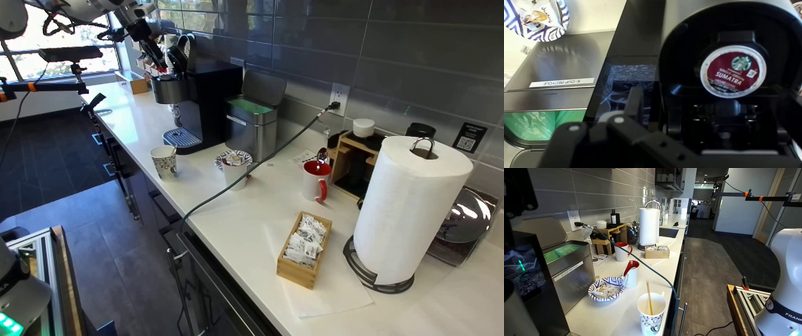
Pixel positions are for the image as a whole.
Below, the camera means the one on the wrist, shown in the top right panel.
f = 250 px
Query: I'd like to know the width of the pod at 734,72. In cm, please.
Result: 5.1 cm
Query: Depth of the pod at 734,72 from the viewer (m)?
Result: 0.194 m
